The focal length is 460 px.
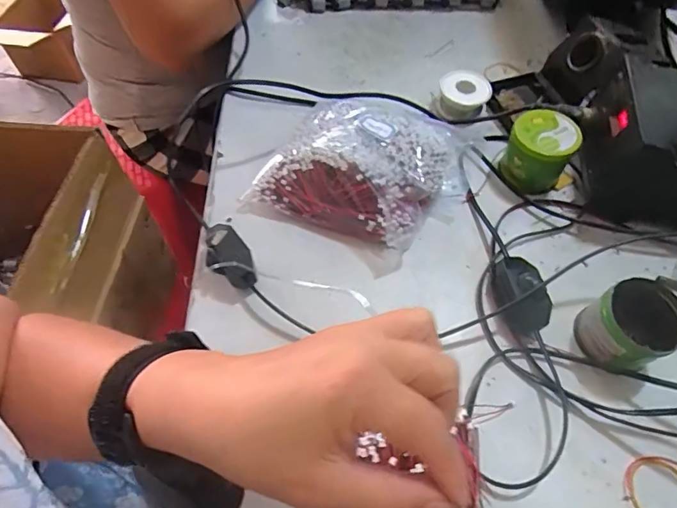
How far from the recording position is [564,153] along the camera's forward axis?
15.92 inches

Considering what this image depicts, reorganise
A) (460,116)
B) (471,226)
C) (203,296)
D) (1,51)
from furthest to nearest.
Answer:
(1,51)
(460,116)
(471,226)
(203,296)

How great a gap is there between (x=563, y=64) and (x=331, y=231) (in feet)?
1.017

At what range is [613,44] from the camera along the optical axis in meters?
0.440

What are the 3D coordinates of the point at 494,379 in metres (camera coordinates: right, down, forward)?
(0.118, 0.095, 0.352)

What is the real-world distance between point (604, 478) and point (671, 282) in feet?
0.589

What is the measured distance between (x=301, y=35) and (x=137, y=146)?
316 mm

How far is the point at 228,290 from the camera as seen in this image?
37.8cm

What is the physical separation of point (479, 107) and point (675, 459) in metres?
0.346

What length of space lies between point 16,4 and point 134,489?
1.801 metres

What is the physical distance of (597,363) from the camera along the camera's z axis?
34.6 cm

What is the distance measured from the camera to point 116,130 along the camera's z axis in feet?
2.319

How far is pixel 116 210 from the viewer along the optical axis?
530mm

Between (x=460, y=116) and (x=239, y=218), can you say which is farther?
(x=460, y=116)

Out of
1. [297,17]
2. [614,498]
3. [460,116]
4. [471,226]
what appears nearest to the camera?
[614,498]

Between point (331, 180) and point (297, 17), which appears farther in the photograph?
point (297, 17)

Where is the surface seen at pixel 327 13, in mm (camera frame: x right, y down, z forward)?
(-13, -304, 588)

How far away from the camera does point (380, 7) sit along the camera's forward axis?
1.939 ft

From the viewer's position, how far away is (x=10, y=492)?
0.547 feet

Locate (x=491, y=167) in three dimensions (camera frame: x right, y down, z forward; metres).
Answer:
(0.149, -0.084, 0.452)

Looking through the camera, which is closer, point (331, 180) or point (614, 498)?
point (614, 498)

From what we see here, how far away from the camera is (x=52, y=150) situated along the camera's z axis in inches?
20.78

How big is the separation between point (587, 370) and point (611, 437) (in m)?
0.048
